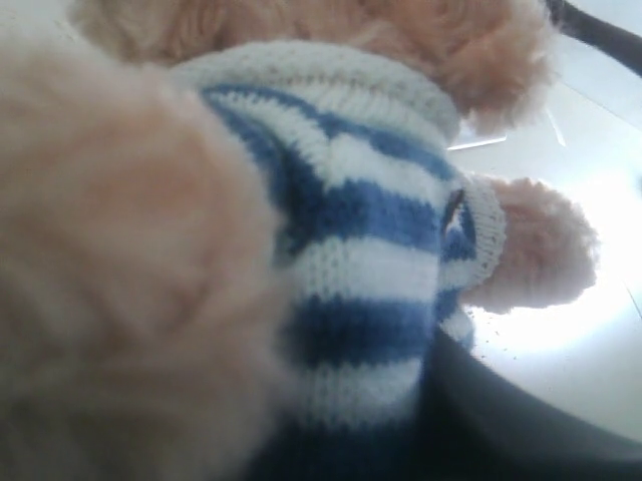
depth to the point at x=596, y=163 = 103.6 cm
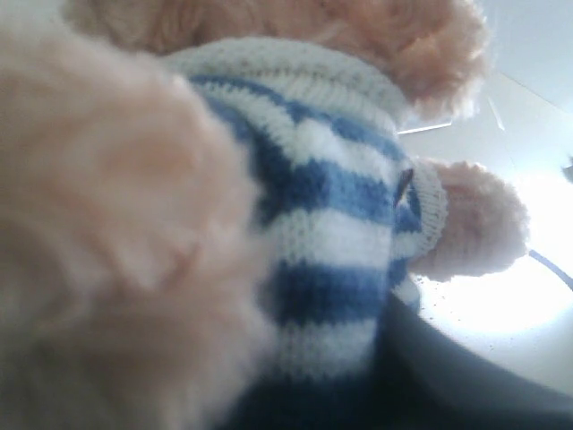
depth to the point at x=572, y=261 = 84.0 cm
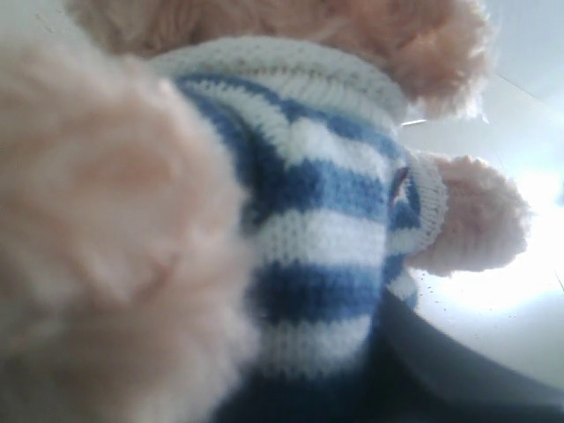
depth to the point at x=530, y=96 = 137.7 cm
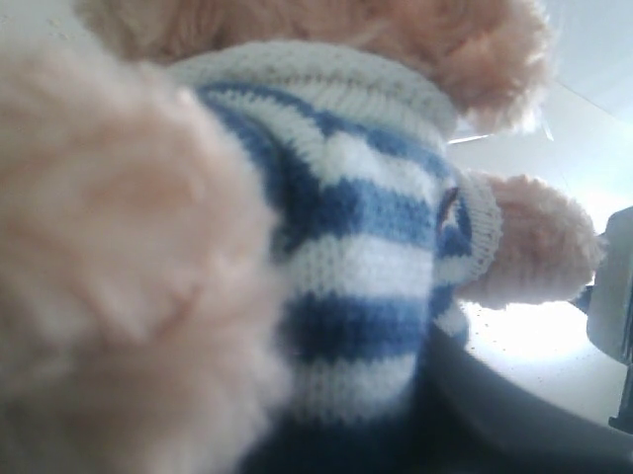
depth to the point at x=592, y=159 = 107.7 cm
